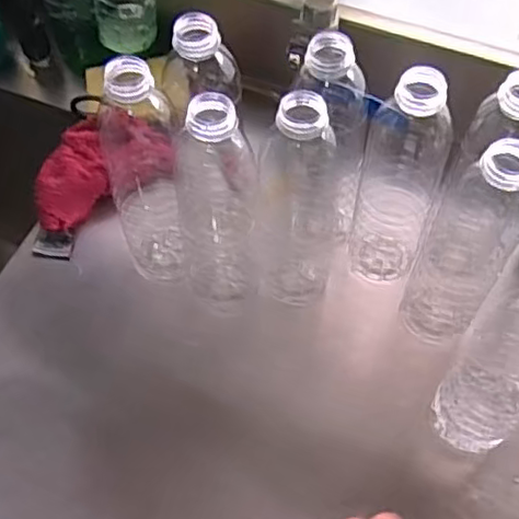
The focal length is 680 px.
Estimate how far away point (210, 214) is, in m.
0.497
